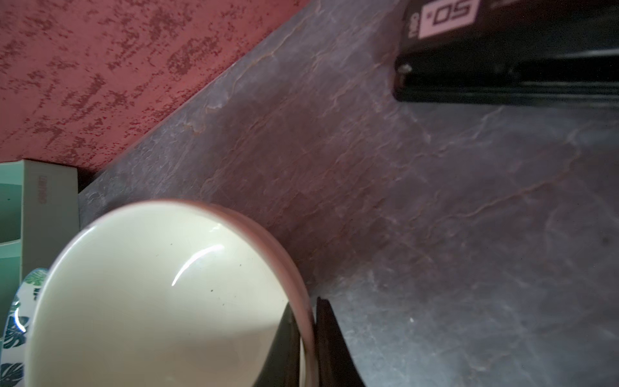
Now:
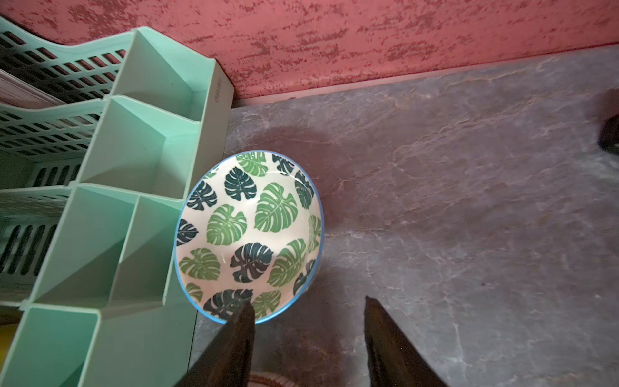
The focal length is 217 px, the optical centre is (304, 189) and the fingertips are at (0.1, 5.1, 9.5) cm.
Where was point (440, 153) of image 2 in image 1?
[239, 175]
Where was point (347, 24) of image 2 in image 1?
[90, 70]
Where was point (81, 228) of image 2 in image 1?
out of view
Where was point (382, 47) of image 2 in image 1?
[157, 68]
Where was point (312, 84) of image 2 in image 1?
[142, 130]
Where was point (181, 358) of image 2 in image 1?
out of view
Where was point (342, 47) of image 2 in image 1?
[120, 89]
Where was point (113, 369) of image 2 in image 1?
out of view
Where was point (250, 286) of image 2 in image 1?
out of view
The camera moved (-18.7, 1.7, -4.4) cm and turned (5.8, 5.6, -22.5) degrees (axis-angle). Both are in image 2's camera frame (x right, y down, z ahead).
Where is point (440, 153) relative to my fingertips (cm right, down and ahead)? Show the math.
In image 1: (239, 175)
Lens distortion: small
Corrected for the turn = (239, 175) rotated by (-5.8, -5.6, 22.5) degrees = (223, 168)
Disparity in x = 223 - 440 = -217 px
Pixels from centre = 223 - 304 = -81 px
Depth = (focal length * move right - pixels from centre * move ahead) / disparity = (217 * (-18.7) - (-81) * (-4.4)) / (-217) = (-4057.9 - 356.4) / (-217) = -4414.3 / (-217) = 20.3 cm
Right of the camera: about 12.7 cm
Down from the camera: about -3.2 cm
Offset = (right, down, depth) - fingertips = (12.7, -3.2, 20.3) - (0.1, 5.1, 9.5) = (12.6, -8.3, 10.8) cm
Would closing now pinch that exact spot? no
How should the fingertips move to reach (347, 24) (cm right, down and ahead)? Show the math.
In image 1: (90, 70)
Lens distortion: small
Corrected for the turn = (90, 70) rotated by (-5.8, -5.6, 22.5) degrees = (124, 11)
Disparity in x = 124 - 347 = -223 px
Pixels from centre = 124 - 304 = -180 px
Depth = (focal length * move right - pixels from centre * move ahead) / disparity = (217 * (-18.7) - (-180) * (-4.4)) / (-223) = (-4057.9 - 792) / (-223) = -4849.9 / (-223) = 21.7 cm
Right of the camera: about 4.2 cm
Down from the camera: about -15.4 cm
Offset = (right, down, depth) - fingertips = (4.2, -15.4, 21.7) - (0.1, 5.1, 9.5) = (4.1, -20.5, 12.2) cm
Would closing now pinch that exact spot? no
